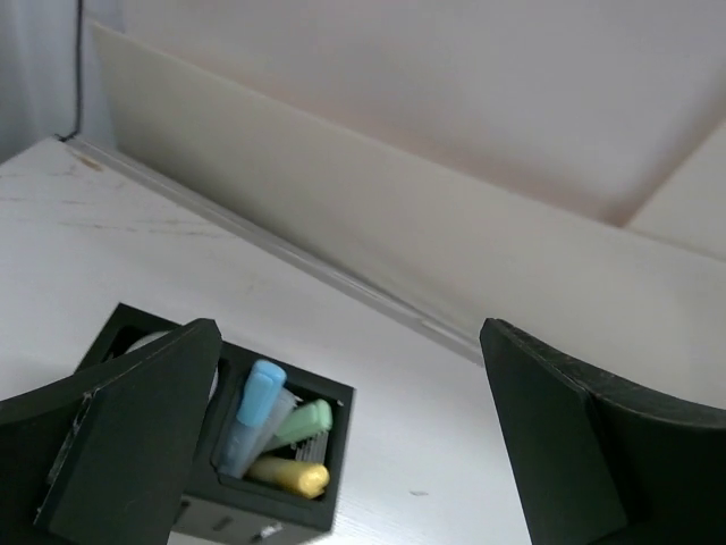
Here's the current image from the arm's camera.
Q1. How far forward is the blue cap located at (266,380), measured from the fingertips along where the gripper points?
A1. 58 millimeters

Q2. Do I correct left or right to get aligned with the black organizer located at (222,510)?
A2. left

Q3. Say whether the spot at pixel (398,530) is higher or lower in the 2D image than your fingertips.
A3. lower

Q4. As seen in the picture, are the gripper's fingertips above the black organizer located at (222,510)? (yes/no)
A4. yes

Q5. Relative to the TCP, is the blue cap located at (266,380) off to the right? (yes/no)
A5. no

